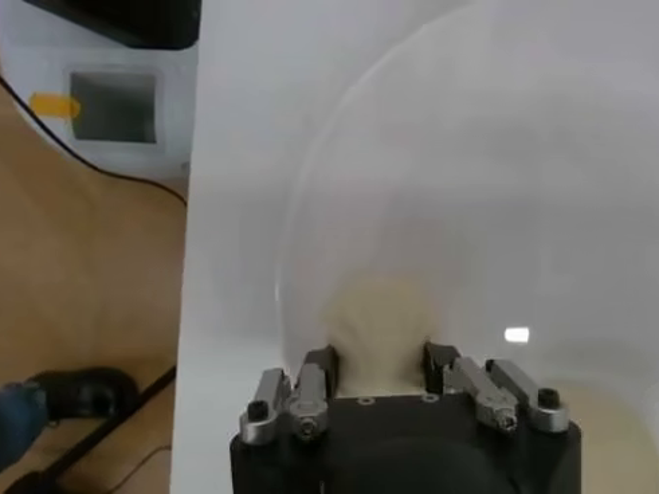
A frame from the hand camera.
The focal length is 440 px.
depth of the surface at x=328, y=275
Give it in centimetres. Roughly is fine. Maybe 25 centimeters.
Give an estimate of the distance between the surface at x=560, y=35 and the surface at x=342, y=63. Give it in centimetres. Roughly is fine. Looks like 12 centimeters.
Estimate depth: the surface at x=560, y=35. Give it in centimetres. Roughly is fine. 23 centimeters from the camera.
please estimate depth for the surface at x=181, y=381
Give it in centimetres. Roughly is fine. Its depth is about 26 centimeters.
Find the depth of the surface at x=345, y=137. Give it in centimetres. Roughly is fine. It's roughly 24 centimeters from the lens.
Checking: how far is the surface at x=616, y=320 from my camera right now, in centimetres? Roughly is fine. 23 centimeters from the camera.
